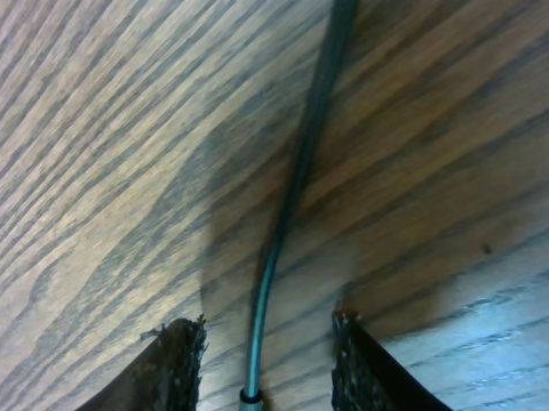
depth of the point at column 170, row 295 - 11.1 cm
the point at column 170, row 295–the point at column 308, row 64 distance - 7.7 cm
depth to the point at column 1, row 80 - 10.0 cm
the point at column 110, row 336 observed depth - 12.8 cm
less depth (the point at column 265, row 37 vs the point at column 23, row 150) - the point at column 265, row 37
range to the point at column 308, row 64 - 7.5 cm
